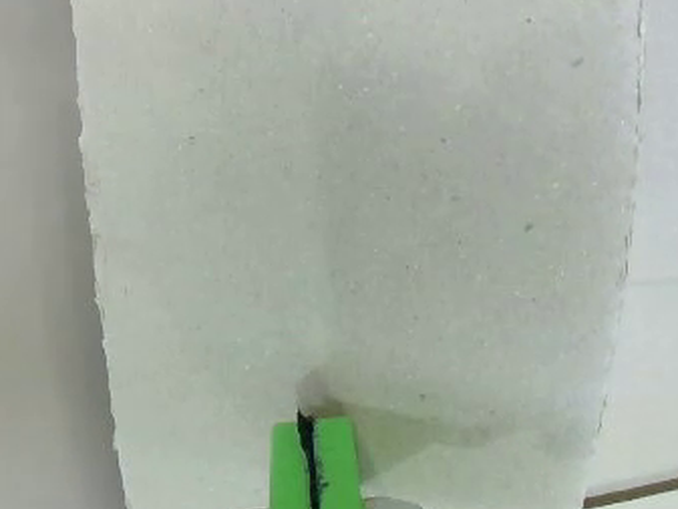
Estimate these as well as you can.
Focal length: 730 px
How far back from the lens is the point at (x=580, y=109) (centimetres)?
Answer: It's about 11.9 centimetres away.
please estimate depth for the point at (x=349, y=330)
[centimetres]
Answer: It's roughly 14.0 centimetres from the lens.
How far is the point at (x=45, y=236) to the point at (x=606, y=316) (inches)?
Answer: I'd say 6.7 inches.
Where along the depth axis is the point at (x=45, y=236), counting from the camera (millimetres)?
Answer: 220 millimetres or so.
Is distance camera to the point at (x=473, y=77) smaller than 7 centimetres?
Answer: no
